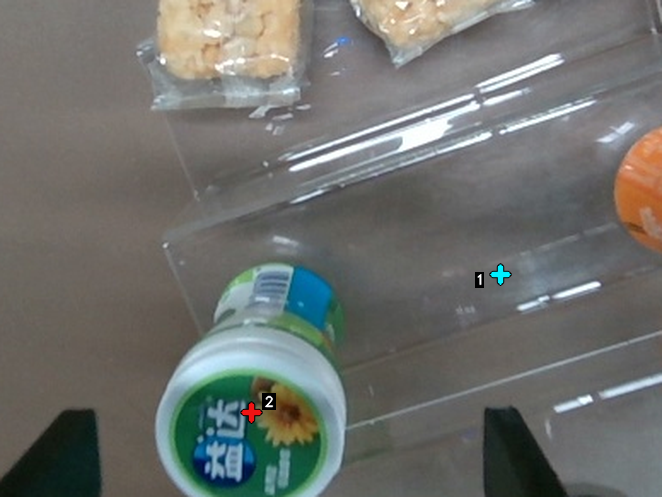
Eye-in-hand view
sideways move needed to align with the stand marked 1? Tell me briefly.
Roughly 0.095m right for the stand marked 1.
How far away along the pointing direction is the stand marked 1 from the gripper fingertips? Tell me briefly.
Looks like 0.195m.
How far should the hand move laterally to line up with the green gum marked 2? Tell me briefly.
Should be 0.015m left.
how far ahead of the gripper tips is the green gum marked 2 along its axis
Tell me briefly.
Approx. 0.028m.
